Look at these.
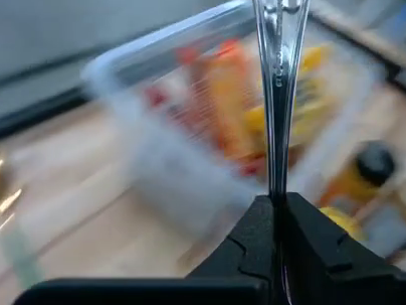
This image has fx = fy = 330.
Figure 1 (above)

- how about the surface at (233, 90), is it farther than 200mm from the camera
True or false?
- true
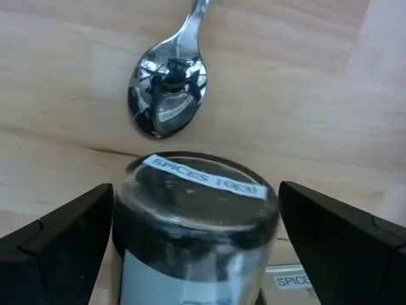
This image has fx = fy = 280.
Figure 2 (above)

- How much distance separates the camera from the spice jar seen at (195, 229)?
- 76mm
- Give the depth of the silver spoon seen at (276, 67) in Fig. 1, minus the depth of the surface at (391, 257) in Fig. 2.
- 29mm
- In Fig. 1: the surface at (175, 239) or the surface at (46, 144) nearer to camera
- the surface at (175, 239)
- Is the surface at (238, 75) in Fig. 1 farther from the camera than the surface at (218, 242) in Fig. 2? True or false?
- true
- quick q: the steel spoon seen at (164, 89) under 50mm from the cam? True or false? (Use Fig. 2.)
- false
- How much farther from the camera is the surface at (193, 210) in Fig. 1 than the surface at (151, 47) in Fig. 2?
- 188mm
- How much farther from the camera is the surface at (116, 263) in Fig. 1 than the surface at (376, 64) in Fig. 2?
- 182mm
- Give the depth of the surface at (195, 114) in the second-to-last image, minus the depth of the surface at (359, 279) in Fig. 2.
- 219mm
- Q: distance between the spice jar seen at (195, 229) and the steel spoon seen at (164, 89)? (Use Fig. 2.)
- 62mm
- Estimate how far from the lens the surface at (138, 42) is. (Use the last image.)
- 108mm
